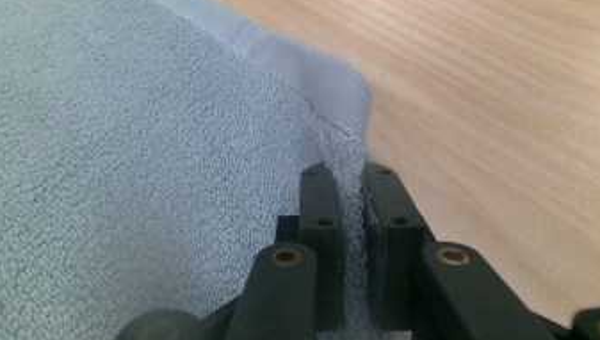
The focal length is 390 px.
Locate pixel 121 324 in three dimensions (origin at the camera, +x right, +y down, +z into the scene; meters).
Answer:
(-0.041, 0.036, 0.090)

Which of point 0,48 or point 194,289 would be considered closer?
point 194,289

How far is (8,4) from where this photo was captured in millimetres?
180

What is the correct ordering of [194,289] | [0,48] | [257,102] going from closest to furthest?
[194,289], [257,102], [0,48]

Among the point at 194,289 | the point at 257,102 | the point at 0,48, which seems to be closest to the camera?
the point at 194,289

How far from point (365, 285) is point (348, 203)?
0.065ft

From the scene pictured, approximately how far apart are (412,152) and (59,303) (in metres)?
0.105

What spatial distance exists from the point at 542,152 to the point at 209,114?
0.345 ft

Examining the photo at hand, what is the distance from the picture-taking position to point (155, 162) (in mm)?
114

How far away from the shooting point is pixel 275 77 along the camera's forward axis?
0.133 m

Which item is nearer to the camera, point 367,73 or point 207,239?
point 207,239

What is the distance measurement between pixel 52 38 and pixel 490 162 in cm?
17.9

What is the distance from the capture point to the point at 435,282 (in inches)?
2.45

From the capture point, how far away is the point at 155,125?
0.124m

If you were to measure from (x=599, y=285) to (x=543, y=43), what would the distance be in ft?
0.285

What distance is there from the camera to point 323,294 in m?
0.076

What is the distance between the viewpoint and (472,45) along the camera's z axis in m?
0.142

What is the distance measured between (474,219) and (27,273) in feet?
0.392

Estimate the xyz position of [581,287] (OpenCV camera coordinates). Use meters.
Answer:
(0.074, 0.031, 0.098)

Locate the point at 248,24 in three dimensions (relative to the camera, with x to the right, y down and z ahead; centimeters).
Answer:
(-2.1, -5.9, 15.7)

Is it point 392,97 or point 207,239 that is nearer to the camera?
point 207,239

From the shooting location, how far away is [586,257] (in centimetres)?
10.2

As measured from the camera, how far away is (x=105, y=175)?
11.3cm
